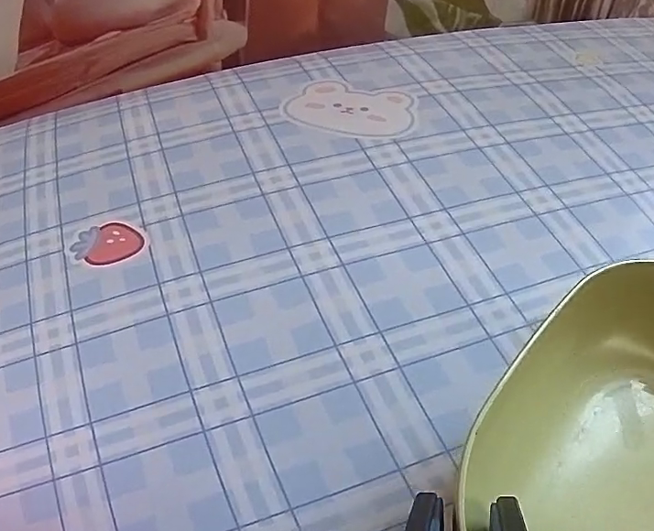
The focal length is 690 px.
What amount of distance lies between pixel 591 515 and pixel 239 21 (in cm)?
42.9

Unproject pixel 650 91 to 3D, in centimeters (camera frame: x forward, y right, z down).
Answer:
(37.0, 18.9, -11.0)

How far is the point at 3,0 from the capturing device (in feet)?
1.273

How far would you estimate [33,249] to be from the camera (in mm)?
271

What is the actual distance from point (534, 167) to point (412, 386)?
0.458ft

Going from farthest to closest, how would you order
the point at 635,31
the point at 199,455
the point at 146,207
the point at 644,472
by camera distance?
the point at 635,31 → the point at 146,207 → the point at 199,455 → the point at 644,472

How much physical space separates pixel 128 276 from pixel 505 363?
0.145 metres

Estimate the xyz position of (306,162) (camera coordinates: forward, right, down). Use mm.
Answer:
(308, -10, -46)

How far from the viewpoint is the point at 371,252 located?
267 millimetres

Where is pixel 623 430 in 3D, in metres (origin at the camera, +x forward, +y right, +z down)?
(0.191, 0.090, 0.050)

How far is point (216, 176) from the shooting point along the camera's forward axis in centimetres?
30.1

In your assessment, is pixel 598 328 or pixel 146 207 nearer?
pixel 598 328

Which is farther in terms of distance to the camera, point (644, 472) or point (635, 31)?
point (635, 31)

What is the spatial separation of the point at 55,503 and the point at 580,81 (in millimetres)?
344

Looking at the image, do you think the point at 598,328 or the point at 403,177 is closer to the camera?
the point at 598,328

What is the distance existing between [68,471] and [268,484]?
0.216 ft

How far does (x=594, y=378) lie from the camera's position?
0.199m

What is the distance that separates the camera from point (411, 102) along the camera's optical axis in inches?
13.62

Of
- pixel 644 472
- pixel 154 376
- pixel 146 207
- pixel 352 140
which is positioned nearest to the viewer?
pixel 644 472

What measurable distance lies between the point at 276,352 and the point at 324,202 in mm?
80

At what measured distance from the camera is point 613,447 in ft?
0.616

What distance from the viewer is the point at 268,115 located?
0.337 m

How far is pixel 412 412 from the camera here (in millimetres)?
216
